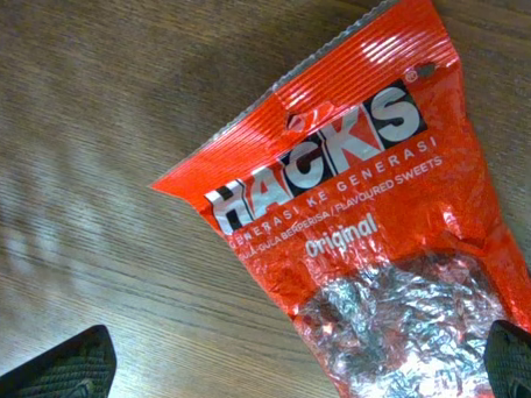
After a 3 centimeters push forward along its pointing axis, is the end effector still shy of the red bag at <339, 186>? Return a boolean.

true

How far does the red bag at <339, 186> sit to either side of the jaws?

right 1.4 centimeters

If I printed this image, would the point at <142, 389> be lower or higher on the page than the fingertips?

lower

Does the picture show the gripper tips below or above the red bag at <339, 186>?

below

